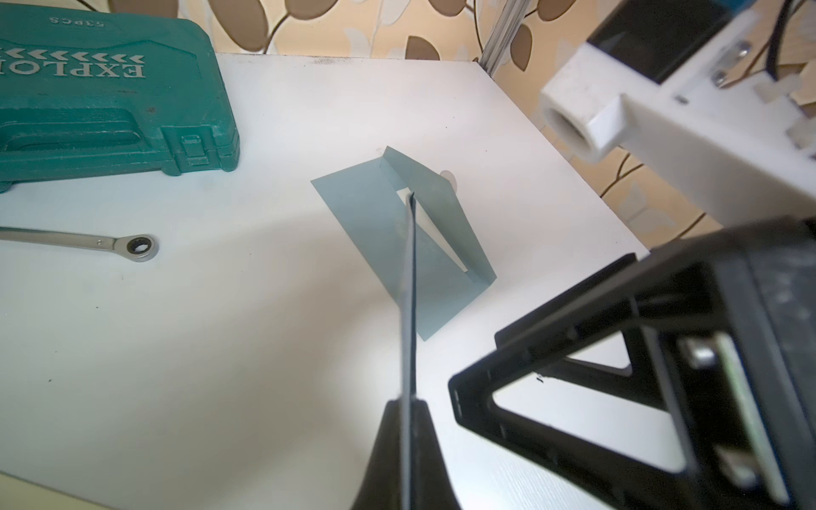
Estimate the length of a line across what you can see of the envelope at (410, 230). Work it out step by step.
Actual size ≈ 12.1 cm
Endpoints: (366, 262), (457, 199)
Size in pixels = √((457 - 366)² + (262 - 199)²) = 111 px
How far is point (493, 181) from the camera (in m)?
0.447
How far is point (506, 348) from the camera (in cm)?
9.6
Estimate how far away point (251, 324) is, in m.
0.243
